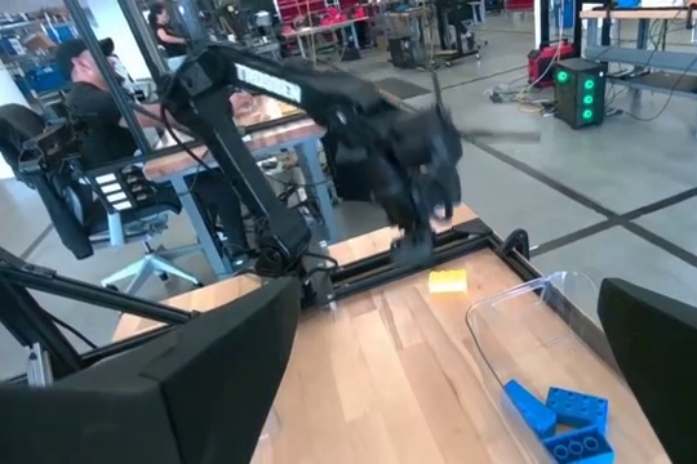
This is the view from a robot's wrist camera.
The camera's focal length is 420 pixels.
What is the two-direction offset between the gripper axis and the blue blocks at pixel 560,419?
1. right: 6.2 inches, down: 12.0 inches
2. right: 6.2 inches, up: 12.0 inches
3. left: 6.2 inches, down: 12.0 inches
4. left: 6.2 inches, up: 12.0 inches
1.
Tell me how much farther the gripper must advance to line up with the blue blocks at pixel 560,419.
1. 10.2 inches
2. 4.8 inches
1.
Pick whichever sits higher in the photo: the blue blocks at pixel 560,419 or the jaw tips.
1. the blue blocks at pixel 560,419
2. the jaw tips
2.
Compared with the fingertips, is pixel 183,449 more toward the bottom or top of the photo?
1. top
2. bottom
2.
